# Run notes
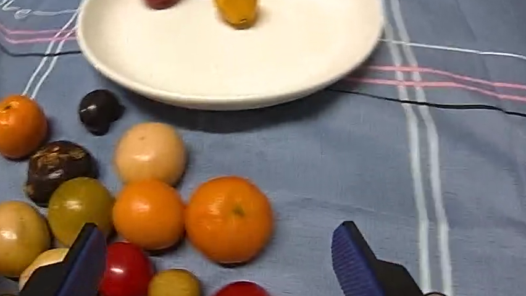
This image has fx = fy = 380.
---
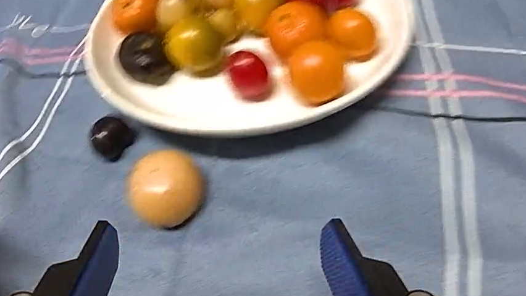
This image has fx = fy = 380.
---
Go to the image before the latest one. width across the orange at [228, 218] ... 1.8 inches
